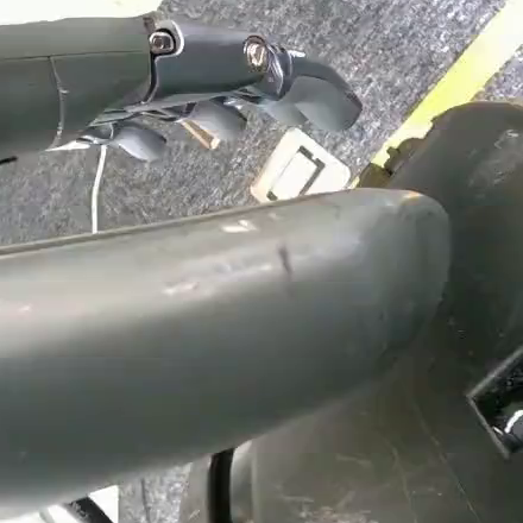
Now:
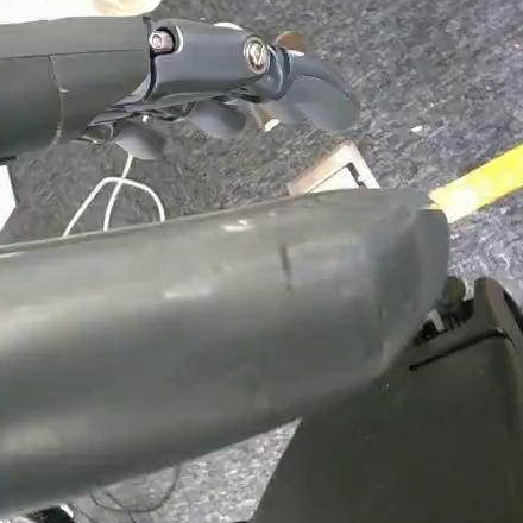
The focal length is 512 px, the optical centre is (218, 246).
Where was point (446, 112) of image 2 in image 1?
[370, 69]
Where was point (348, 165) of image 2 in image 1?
[300, 149]
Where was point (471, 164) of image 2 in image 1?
[410, 106]
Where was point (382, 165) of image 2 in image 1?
[330, 138]
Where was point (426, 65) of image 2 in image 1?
[337, 36]
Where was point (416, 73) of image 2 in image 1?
[331, 46]
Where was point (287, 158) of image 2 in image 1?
[241, 165]
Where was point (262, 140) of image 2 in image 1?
[213, 157]
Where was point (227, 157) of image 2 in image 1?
[186, 185]
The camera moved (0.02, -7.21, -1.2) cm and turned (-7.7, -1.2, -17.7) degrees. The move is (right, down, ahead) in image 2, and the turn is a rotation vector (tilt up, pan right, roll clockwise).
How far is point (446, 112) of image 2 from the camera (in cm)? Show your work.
In image 1: (370, 69)
Lens distortion: small
With the camera's turn undone = (370, 69) rotated by (7.7, 1.2, 17.7) degrees = (450, 48)
Shift in y = 48 - 112 = -64 px
Pixels from centre = 48 - 246 = -198 px
Depth = (focal length * move down - pixels from centre * move ahead) / shift = (512 * (-7.21) - (-198) * (-1.2)) / (-64) = (-3691.52 - 237.6) / (-64) = -3929.12 / (-64) = 61.4 cm
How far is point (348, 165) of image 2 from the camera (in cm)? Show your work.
In image 1: (300, 149)
Lens distortion: small
With the camera's turn undone = (300, 149) rotated by (7.7, 1.2, 17.7) degrees = (351, 109)
Shift in y = 109 - 165 = -56 px
Pixels from centre = 109 - 246 = -137 px
Depth = (focal length * move down - pixels from centre * move ahead) / shift = (512 * (-7.21) - (-137) * (-1.2)) / (-56) = (-3691.52 - 164.4) / (-56) = -3855.92 / (-56) = 68.9 cm
